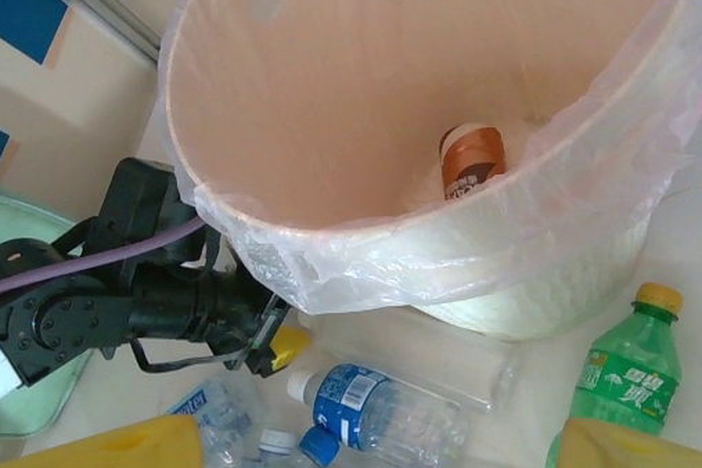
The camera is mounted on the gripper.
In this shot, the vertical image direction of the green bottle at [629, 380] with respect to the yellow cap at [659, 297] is down.
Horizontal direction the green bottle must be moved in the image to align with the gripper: left.
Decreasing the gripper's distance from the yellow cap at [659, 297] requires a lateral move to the right.
